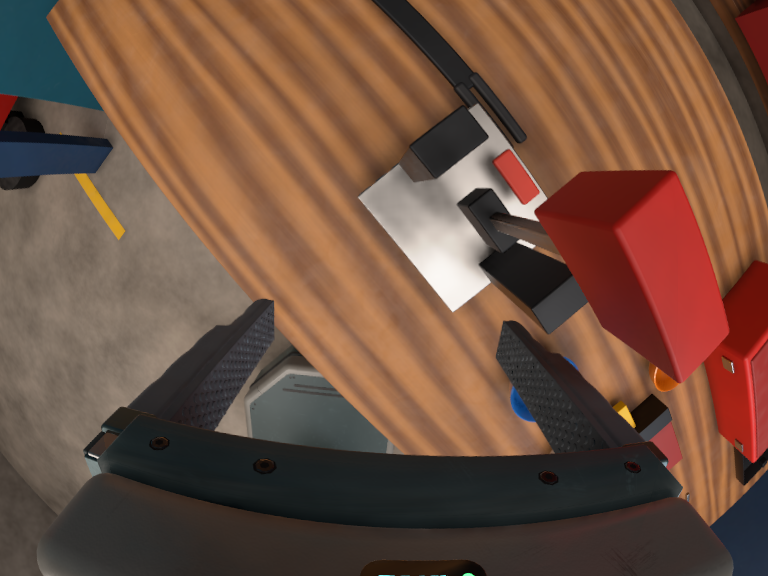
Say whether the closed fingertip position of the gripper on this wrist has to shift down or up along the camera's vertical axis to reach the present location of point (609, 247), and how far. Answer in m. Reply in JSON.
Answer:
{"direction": "up", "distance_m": 0.036}

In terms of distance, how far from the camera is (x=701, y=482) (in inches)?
24.98

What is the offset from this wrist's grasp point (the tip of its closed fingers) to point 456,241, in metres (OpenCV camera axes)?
(0.082, -0.078, 0.220)

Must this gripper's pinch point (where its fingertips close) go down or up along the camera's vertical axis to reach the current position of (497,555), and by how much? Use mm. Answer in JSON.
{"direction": "down", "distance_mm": 19}

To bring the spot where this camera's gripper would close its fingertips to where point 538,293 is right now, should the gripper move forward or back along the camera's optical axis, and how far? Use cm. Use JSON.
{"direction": "forward", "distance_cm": 7.2}

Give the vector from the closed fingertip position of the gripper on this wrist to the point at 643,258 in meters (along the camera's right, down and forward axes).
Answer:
(0.070, -0.032, -0.120)

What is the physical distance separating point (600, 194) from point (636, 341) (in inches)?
2.32

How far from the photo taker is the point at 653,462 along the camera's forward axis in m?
0.069

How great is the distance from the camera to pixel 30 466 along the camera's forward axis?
5.681 feet

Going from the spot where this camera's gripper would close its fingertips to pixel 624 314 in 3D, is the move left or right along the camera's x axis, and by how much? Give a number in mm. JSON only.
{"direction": "right", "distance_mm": 85}

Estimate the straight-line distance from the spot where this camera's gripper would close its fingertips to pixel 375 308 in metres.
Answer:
0.294

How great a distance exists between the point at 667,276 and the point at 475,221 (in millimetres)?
225

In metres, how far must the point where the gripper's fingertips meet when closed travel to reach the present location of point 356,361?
0.326

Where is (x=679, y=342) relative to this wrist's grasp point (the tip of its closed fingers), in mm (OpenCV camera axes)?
(93, -6, -113)

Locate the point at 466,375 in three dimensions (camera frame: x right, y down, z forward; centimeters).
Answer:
(12.0, 12.8, 52.8)

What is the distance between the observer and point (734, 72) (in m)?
1.079

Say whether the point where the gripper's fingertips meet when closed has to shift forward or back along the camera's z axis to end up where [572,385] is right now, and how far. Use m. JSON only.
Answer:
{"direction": "back", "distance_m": 0.077}

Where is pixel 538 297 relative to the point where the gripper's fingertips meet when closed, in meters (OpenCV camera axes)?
(0.118, -0.016, 0.068)

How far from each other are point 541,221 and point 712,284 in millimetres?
72

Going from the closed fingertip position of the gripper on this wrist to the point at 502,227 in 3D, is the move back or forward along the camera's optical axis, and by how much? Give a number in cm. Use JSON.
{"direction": "forward", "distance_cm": 6.0}
